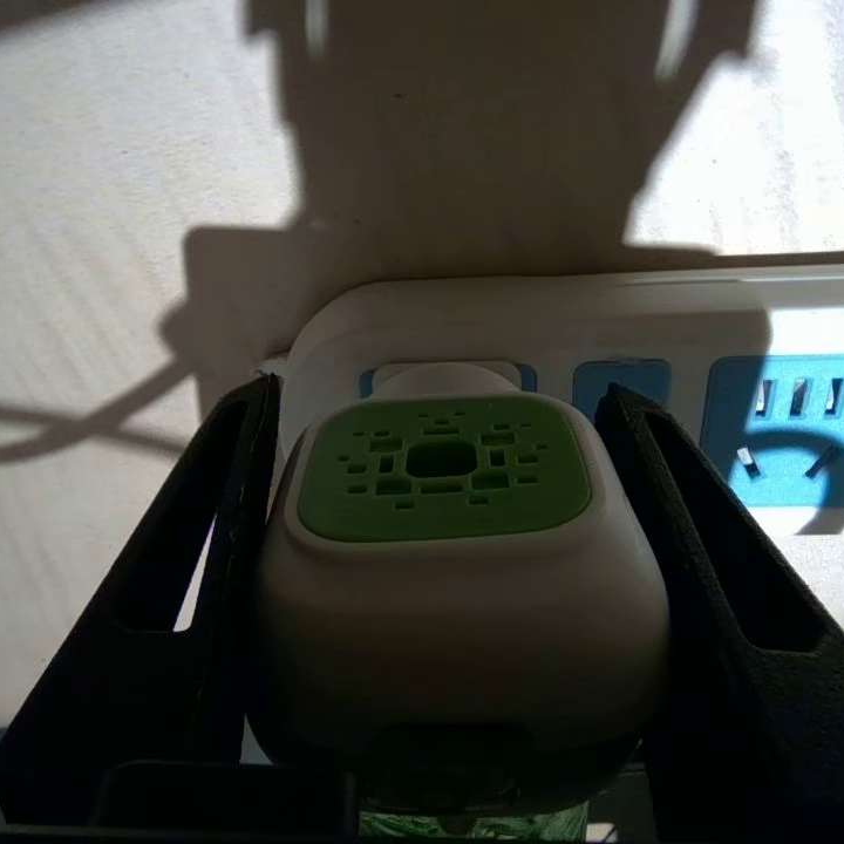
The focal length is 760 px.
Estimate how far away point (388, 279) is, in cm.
16.8
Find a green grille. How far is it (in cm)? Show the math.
Location: (436, 467)
Endpoints: (305, 475), (583, 462)
Span in pixels = √((583 - 305)² + (475 - 462)²) = 278 px
Actual span ≈ 3.6 cm
Distance from the camera = focal length · actual span / span in pixels = 760 · 3.6 / 278 = 9.8 cm
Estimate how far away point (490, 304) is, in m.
0.164
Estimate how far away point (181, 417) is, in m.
0.189
